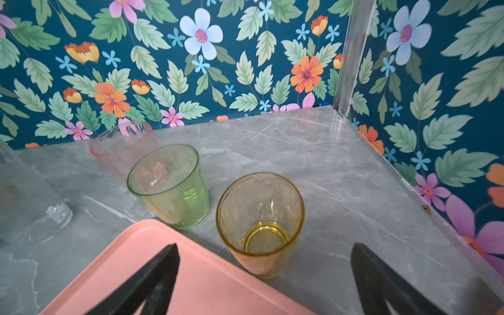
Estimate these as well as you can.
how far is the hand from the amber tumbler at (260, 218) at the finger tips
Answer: 15.2 cm.
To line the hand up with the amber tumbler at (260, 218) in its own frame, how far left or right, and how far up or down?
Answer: 0.2 cm left, then 9.7 cm down.
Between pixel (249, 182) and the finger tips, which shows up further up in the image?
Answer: Pixel (249, 182).
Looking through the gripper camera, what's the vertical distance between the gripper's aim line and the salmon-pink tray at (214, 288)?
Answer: 13.1 cm down.
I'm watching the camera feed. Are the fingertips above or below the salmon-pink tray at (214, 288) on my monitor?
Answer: Above.
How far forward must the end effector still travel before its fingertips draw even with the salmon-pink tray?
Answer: 5.2 cm.
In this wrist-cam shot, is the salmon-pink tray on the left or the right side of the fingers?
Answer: Left.
